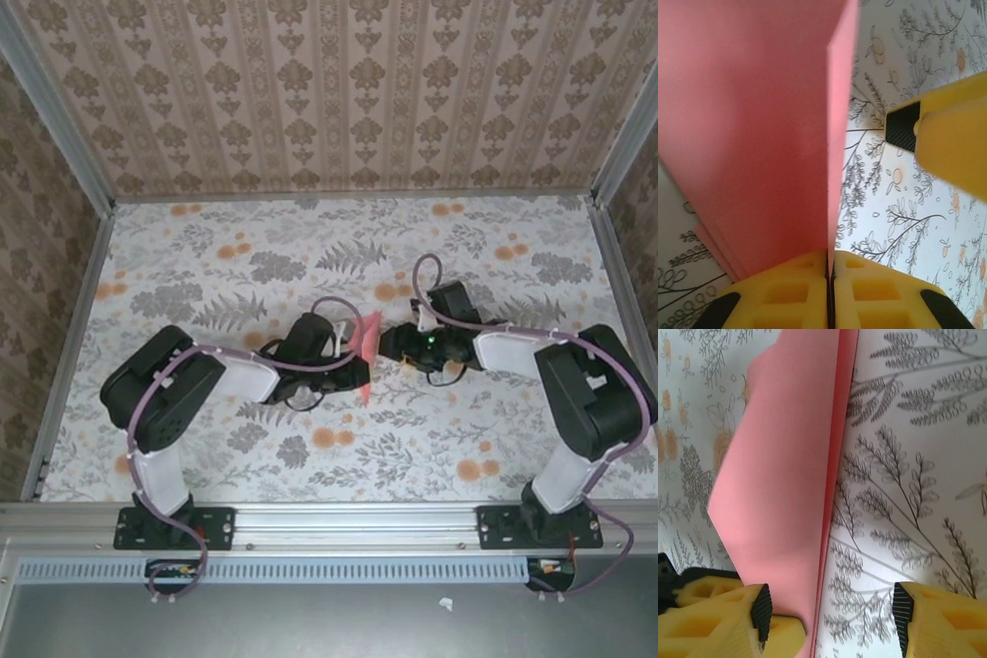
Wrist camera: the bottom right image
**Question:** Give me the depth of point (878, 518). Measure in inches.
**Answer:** Somewhere near 4.2 in.

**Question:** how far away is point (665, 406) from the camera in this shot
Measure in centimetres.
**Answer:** It's 24.9 cm away.

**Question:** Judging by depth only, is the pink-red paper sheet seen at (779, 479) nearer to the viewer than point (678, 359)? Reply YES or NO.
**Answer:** YES

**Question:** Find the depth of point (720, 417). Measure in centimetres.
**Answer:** Approximately 18.3 cm.

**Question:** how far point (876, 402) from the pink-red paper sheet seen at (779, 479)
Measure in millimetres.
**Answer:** The distance is about 49 mm.

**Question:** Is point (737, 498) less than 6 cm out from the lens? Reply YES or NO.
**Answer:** NO

